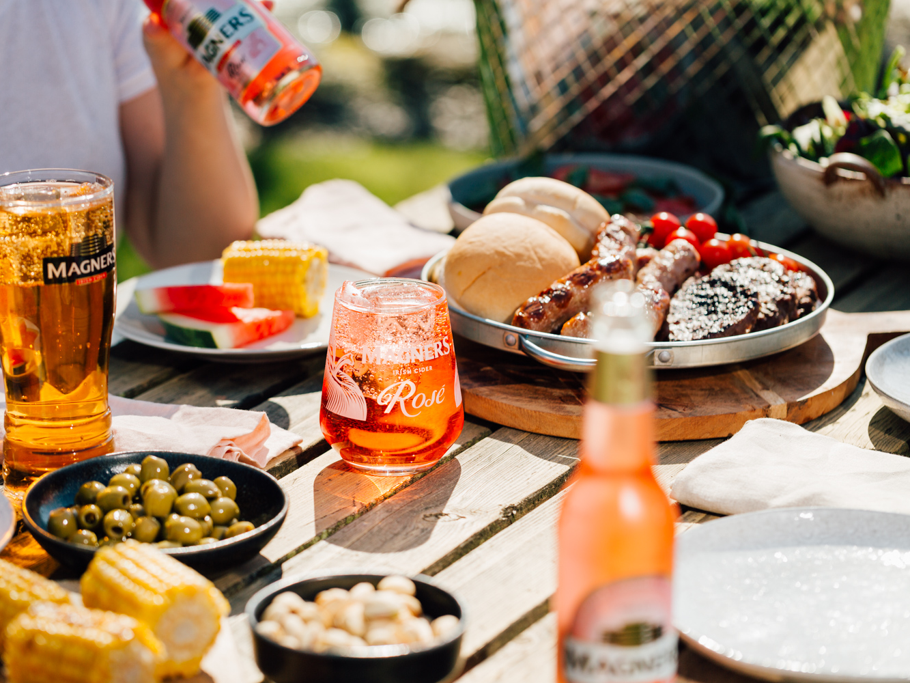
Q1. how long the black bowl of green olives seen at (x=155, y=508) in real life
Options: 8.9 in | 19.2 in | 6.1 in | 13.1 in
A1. 6.1 in

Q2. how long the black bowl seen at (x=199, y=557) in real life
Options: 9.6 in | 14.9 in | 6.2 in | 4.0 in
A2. 6.2 in

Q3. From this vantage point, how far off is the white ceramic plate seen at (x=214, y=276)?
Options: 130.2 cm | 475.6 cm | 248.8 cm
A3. 130.2 cm

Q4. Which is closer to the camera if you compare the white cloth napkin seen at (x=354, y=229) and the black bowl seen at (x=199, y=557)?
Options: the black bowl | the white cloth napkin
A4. the black bowl

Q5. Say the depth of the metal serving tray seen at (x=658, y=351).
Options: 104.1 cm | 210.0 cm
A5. 104.1 cm

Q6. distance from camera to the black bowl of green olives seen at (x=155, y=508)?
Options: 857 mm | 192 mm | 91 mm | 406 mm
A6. 857 mm

